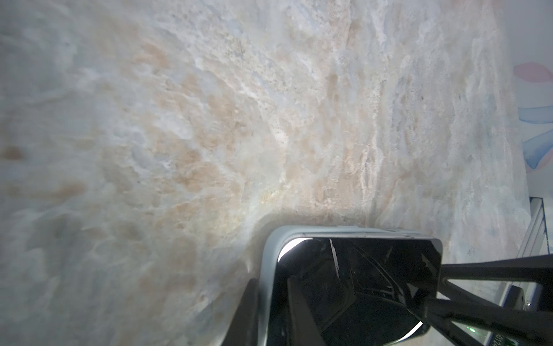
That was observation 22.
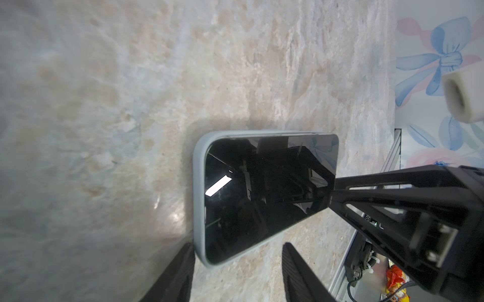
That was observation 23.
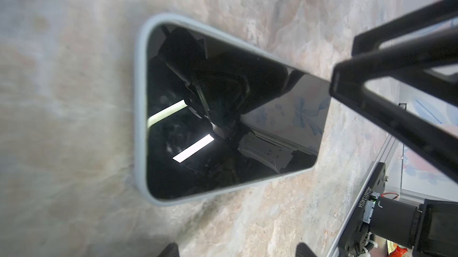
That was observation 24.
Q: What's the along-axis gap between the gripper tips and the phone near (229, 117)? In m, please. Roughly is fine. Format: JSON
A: {"result_m": 0.03}
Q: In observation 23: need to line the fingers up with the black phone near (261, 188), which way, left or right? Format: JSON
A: {"result": "right"}
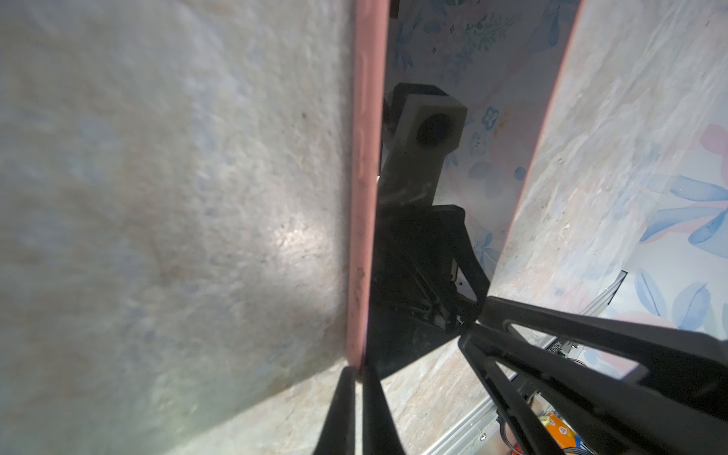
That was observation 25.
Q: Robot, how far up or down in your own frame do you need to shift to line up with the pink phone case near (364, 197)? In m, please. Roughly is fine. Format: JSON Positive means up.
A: {"up_m": 0.06}
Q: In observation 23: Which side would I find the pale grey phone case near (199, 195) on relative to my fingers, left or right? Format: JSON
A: {"result": "left"}
